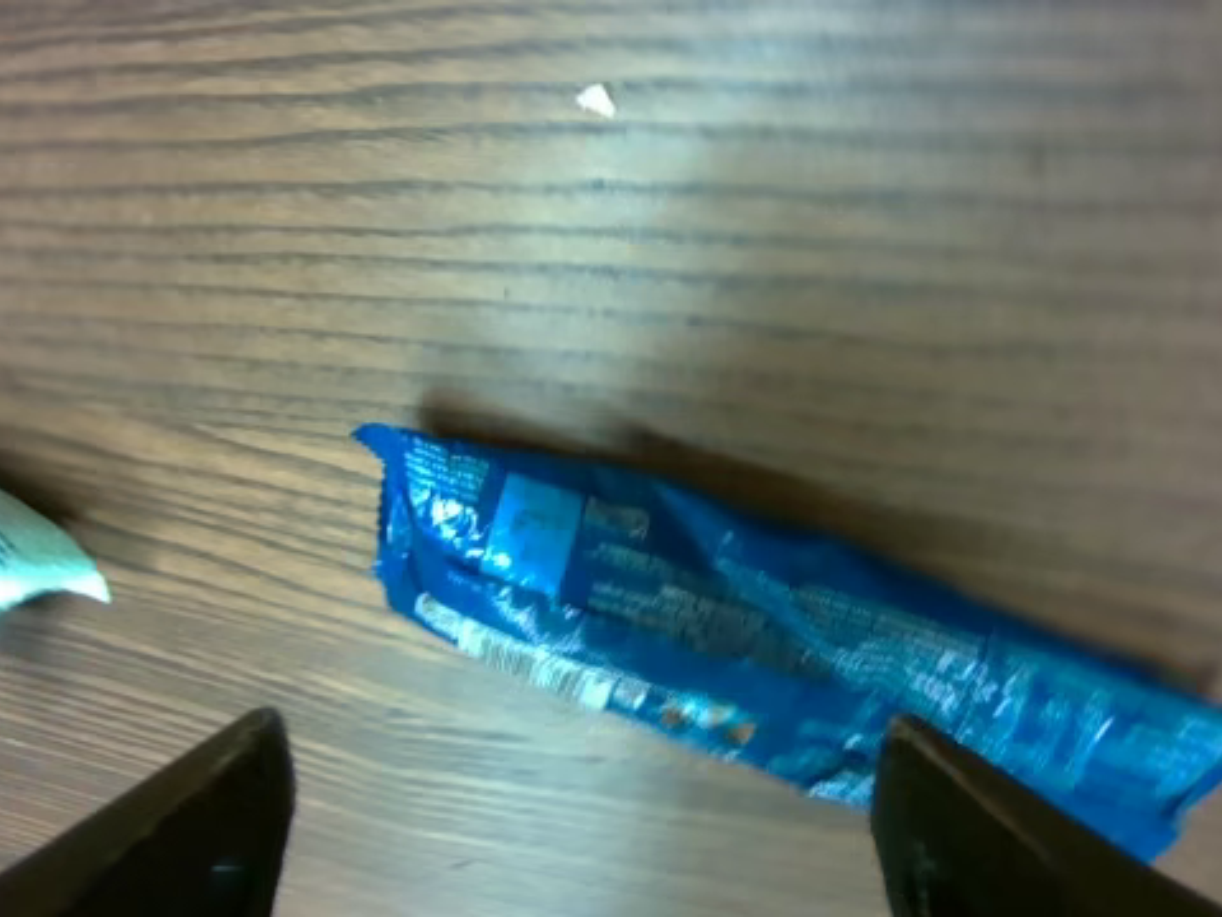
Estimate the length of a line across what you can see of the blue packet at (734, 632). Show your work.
Physical size ≈ 18.8 cm
Edge pixels: (383, 495), (1186, 809)
Size in the image = √((1186 - 383)² + (809 - 495)²) = 862 px
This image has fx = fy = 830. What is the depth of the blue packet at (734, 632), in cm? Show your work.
Depth = focal length × physical size / size in the image = 830 × 18.8 / 862 = 18.1 cm
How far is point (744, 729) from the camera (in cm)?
17.4
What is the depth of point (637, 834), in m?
0.224
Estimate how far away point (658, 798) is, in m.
0.220
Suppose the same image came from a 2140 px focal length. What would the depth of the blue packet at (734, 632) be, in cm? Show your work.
Depth = focal length × physical size / size in the image = 2140 × 18.8 / 862 = 46.7 cm
